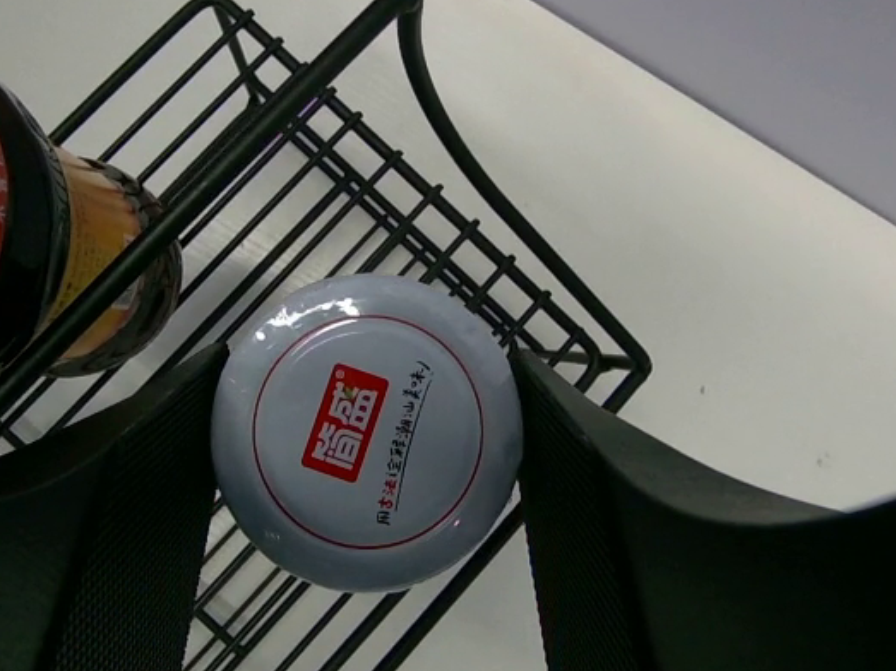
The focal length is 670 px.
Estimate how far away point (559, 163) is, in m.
0.380
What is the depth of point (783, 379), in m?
0.379
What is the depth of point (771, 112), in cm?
36.5
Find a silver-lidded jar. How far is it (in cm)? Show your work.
Position in the image: (365, 430)
Edges: (367, 276), (367, 589)
Apparent span = 589 − 276 = 313 px
Real span ≈ 6.0 cm
Depth = focal length × real span / apparent span = 670 × 6.0 / 313 = 12.8 cm
